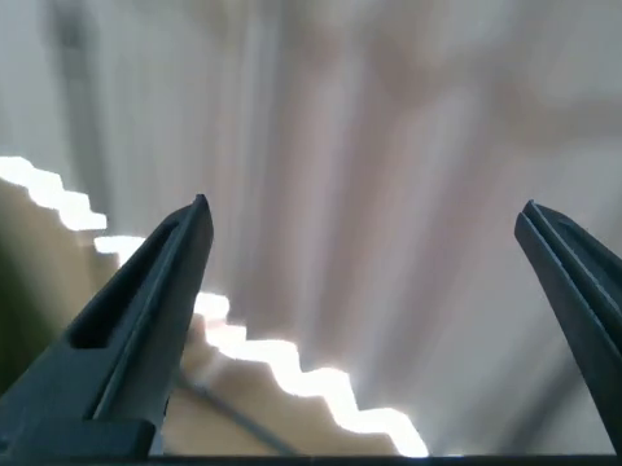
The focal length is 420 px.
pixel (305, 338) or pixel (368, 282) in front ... pixel (368, 282)
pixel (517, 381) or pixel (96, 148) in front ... pixel (517, 381)
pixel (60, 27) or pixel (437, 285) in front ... pixel (437, 285)
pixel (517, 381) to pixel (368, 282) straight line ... 34.6 cm
